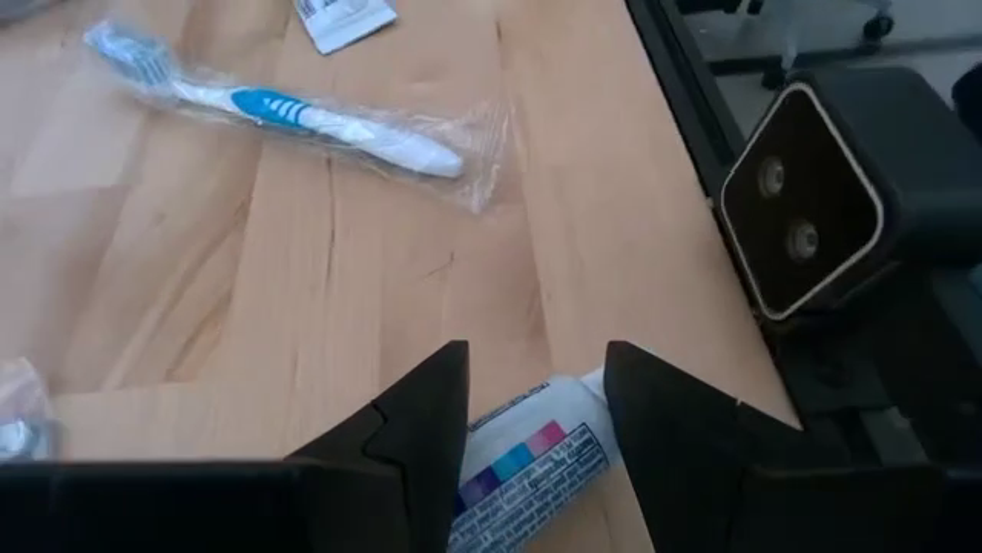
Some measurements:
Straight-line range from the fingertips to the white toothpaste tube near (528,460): 20 millimeters.
